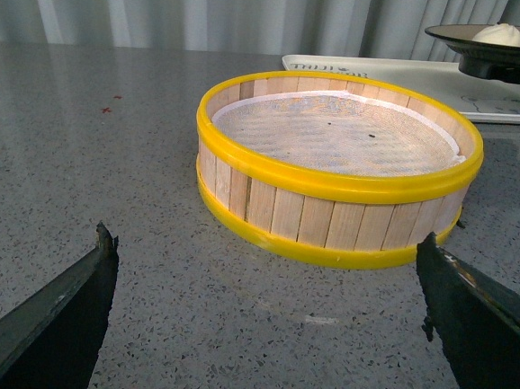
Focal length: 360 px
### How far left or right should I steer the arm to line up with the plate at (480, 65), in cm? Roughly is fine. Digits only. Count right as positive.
27

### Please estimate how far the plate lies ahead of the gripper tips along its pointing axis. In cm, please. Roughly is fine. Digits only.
32

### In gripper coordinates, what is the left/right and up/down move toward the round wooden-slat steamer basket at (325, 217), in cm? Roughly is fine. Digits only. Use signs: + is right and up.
5, -6

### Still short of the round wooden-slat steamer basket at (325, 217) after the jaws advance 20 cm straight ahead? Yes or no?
no

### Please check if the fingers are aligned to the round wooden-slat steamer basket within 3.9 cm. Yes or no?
no

